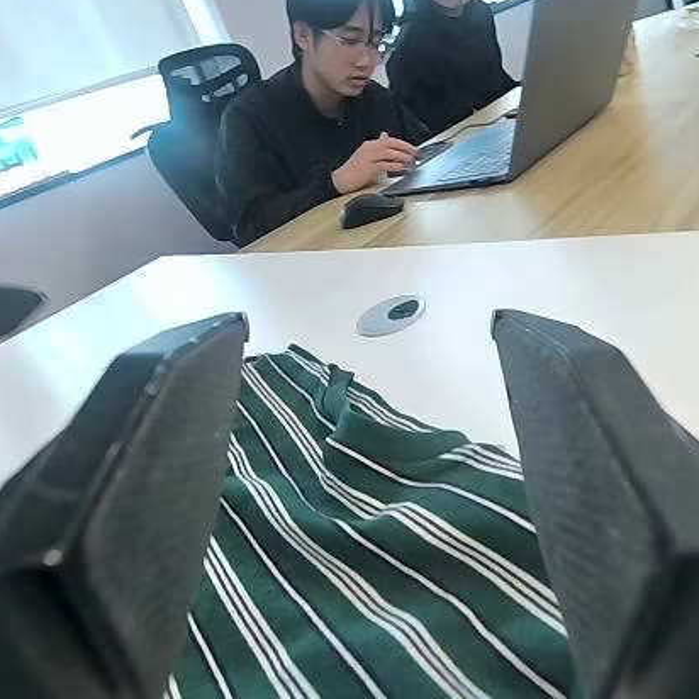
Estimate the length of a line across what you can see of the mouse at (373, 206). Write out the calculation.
Actual size ≈ 8.4 cm
Endpoints: (342, 217), (397, 198)
Size in the image = sqrt((397 - 342)^2 + (217 - 198)^2) = 58 px
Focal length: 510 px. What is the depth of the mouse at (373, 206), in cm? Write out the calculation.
Depth = focal length * actual size / size in the image = 510 * 8.4 / 58 = 73.9 cm
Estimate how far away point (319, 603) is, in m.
0.211
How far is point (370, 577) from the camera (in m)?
0.213
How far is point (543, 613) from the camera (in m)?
0.175
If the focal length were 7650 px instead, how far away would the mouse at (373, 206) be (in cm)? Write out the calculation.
Depth = focal length * actual size / size in the image = 7650 * 8.4 / 58 = 1107.9 cm
